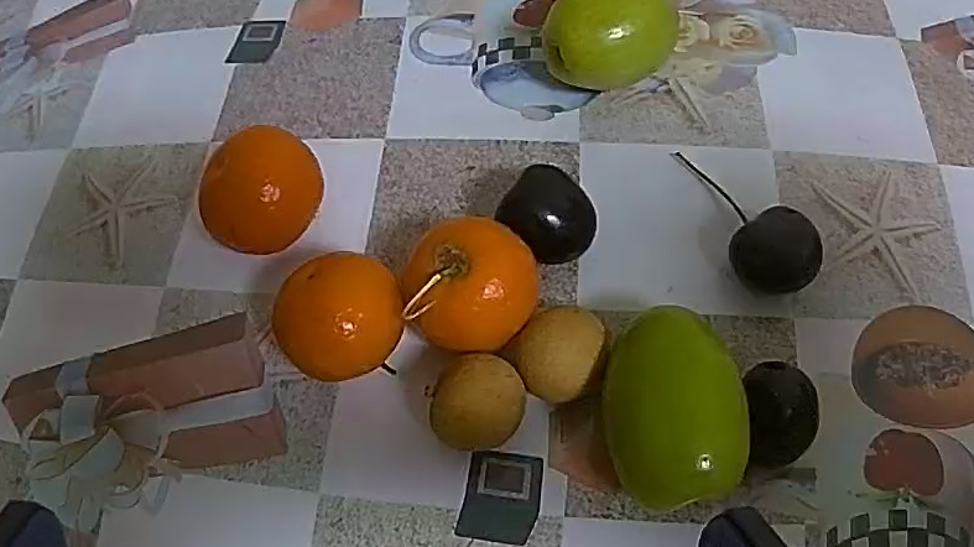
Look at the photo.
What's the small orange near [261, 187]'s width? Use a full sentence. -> The estimated width of the small orange near [261, 187] is 3.6 cm.
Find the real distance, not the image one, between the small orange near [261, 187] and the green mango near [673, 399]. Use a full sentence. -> Between the small orange near [261, 187] and the green mango near [673, 399], the distance is 12.7 cm.
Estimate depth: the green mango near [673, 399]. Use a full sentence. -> Relative to the camera, the green mango near [673, 399] sits at a depth of 16.4 cm.
